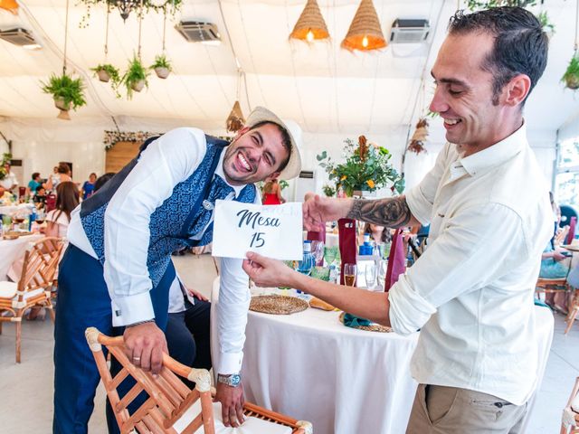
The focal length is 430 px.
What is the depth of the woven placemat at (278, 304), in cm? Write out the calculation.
Opposite edges: (249, 303), (308, 306)
True span ~ 28.5 cm
Apparent span = sqrt((308 - 249)**2 + (306 - 303)**2) = 59 px
Distance from the camera = focal length * true span / apparent span = 430 * 28.5 / 59 = 207.7 cm
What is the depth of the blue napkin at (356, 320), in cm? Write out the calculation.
Opposite edges: (342, 316), (371, 325)
True span ~ 12.6 cm
Apparent span = sqrt((371 - 342)**2 + (325 - 316)**2) = 30 px
Distance from the camera = focal length * true span / apparent span = 430 * 12.6 / 30 = 180.6 cm
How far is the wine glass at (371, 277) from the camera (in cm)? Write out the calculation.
Opposite edges: (370, 263), (370, 289)
True span ~ 13.8 cm
Apparent span = 289 - 263 = 26 px
Distance from the camera = focal length * true span / apparent span = 430 * 13.8 / 26 = 228.2 cm
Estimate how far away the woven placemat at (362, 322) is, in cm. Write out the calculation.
Opposite edges: (340, 315), (391, 332)
True span ~ 22.3 cm
Apparent span = sqrt((391 - 340)**2 + (332 - 315)**2) = 54 px
Distance from the camera = focal length * true span / apparent span = 430 * 22.3 / 54 = 177.6 cm
